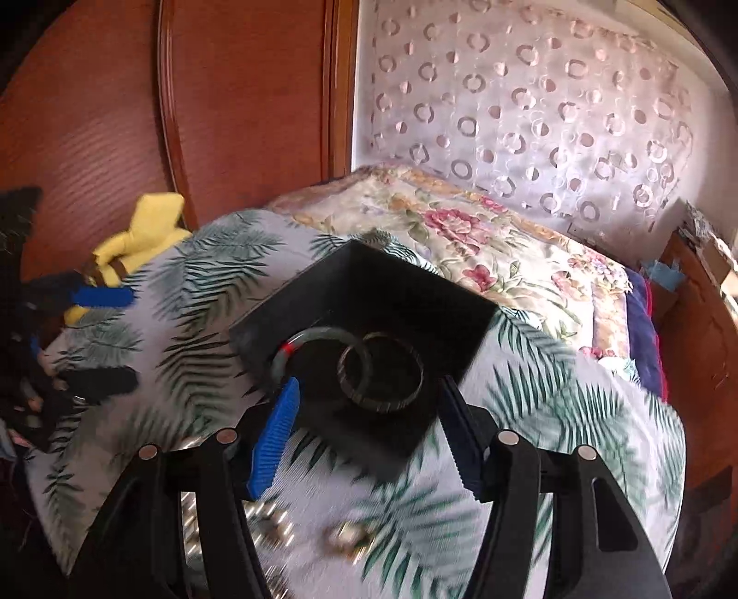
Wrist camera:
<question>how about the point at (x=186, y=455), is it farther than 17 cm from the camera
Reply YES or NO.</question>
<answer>NO</answer>
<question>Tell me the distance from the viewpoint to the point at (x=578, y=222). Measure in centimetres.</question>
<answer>Maybe 145.0 cm.</answer>
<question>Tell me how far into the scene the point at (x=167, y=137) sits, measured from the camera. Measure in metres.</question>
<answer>That's 0.545 m.</answer>
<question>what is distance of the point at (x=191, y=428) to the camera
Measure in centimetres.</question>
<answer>16.5 cm.</answer>
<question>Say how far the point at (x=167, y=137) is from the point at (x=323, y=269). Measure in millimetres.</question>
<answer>~789 mm</answer>
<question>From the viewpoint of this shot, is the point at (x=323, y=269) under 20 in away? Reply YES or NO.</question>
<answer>YES</answer>
